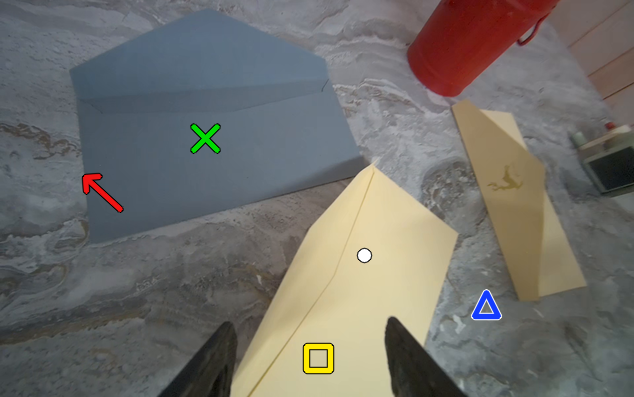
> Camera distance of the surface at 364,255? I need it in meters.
0.190
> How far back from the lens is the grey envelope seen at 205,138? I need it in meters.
0.185
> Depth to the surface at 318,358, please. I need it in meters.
0.157
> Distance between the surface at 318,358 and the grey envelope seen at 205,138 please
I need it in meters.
0.180
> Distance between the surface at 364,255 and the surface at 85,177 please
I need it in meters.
0.213
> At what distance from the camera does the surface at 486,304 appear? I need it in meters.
0.207
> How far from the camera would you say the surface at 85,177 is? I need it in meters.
0.154
